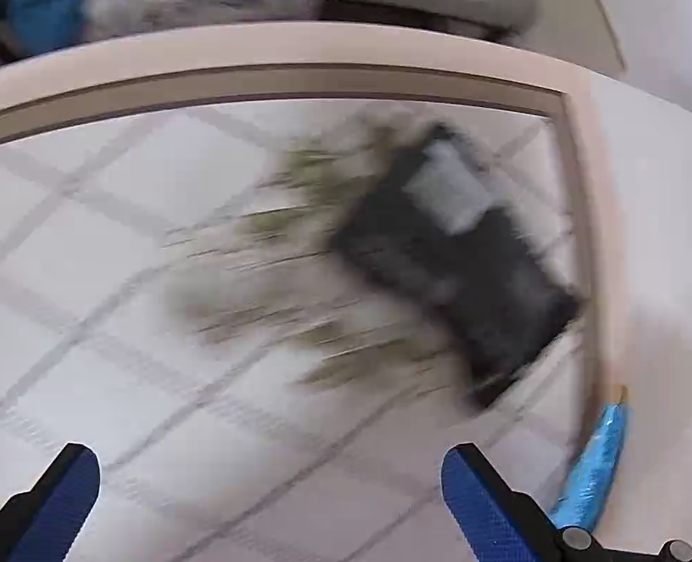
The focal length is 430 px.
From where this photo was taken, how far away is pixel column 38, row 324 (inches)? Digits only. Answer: 6
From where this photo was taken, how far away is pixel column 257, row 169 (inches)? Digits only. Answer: 7
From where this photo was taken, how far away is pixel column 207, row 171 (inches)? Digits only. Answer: 7
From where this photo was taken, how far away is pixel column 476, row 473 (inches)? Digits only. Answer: 4
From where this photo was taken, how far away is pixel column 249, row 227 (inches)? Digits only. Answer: 7
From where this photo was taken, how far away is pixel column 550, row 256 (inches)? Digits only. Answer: 8
